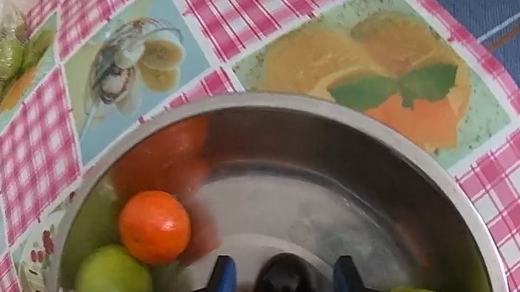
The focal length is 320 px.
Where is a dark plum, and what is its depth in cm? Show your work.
Position in the image: (284, 286)
Edges: (256, 279), (312, 285)
Apparent size = √((312 - 256)² + (285 - 279)²) = 56 px
True size ≈ 2.4 cm
Distance = focal length × true size / apparent size = 320 × 2.4 / 56 = 13.7 cm
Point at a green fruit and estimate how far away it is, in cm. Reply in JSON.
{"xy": [112, 284], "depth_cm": 13.5}
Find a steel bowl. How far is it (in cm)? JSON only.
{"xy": [270, 174], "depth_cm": 15.4}
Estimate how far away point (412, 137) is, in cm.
14.5
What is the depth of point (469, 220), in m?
0.103
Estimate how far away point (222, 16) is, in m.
0.188
